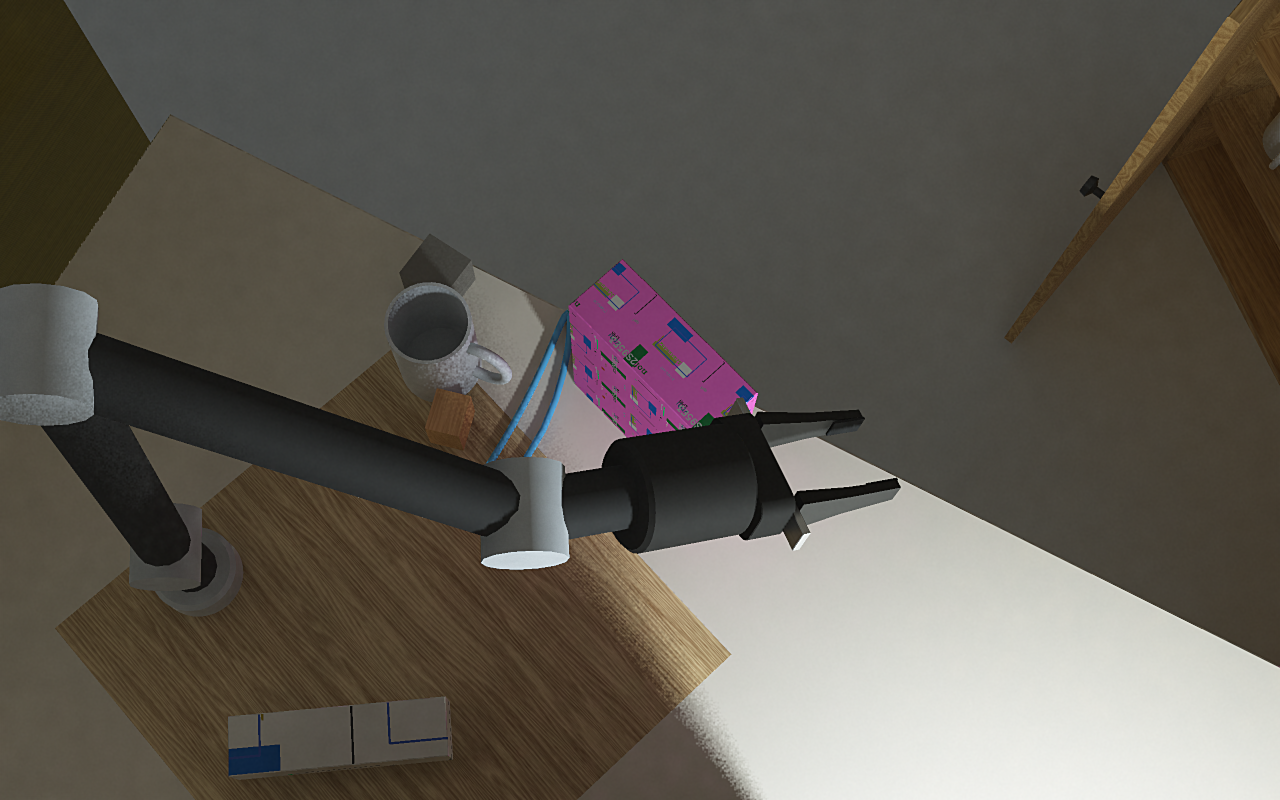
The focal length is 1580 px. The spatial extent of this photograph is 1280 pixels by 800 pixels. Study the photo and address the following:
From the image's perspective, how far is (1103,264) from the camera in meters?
2.38

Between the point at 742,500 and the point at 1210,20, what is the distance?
184.8 cm

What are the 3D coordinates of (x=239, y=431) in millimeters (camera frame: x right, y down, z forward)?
(-216, 17, 853)

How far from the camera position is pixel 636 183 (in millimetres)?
2411

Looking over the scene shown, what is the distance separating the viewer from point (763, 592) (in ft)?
4.43

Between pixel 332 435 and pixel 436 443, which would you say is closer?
pixel 332 435

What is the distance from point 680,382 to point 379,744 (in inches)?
15.05

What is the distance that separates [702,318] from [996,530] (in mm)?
1028

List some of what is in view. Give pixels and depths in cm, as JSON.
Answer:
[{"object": "mug", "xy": [434, 335], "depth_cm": 141.0}]

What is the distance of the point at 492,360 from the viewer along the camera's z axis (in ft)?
4.31

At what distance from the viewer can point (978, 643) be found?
4.394 feet

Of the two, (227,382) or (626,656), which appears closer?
(227,382)

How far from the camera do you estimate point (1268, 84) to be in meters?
2.26

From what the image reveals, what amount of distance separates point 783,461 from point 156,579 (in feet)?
1.75

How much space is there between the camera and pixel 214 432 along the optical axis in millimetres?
847

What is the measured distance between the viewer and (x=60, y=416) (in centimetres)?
81.4

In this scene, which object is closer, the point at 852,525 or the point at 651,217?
the point at 852,525

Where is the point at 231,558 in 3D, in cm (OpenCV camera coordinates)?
(-34.0, 13.2, 131.6)
